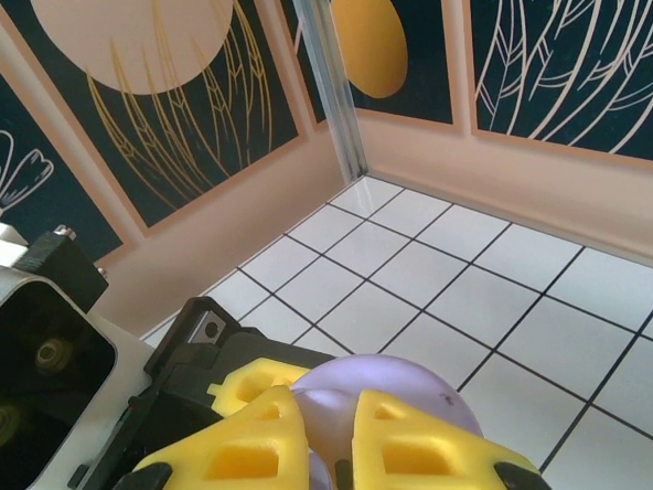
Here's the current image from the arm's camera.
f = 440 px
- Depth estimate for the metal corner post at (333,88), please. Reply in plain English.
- The metal corner post at (333,88) has a depth from the camera of 778 mm.
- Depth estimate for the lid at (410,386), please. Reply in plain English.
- The lid at (410,386) has a depth from the camera of 95 mm.
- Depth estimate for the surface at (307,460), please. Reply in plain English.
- The surface at (307,460) has a depth from the camera of 64 mm.
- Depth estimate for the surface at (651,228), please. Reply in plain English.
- The surface at (651,228) has a depth from the camera of 511 mm.
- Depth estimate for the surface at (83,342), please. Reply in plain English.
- The surface at (83,342) has a depth from the camera of 112 mm.
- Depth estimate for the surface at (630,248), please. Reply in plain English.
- The surface at (630,248) has a depth from the camera of 534 mm.
